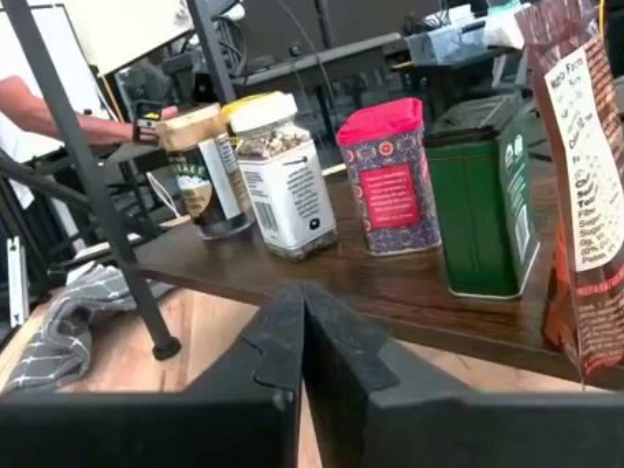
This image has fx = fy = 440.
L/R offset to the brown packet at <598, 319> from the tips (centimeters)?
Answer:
right 9.3 cm
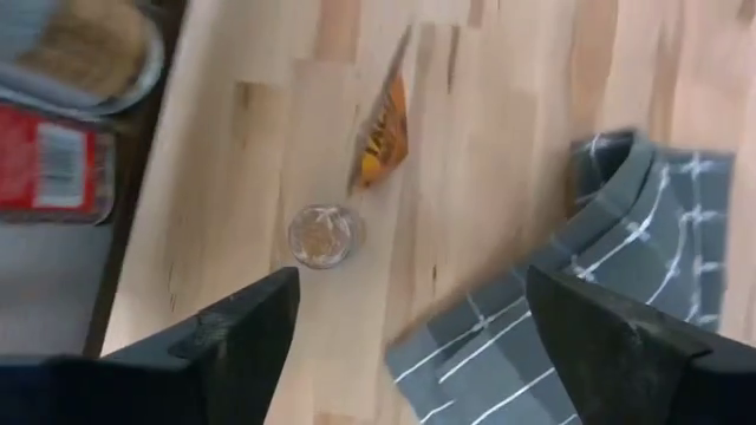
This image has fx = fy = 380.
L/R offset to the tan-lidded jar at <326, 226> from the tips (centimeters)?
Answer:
left 4.1 cm
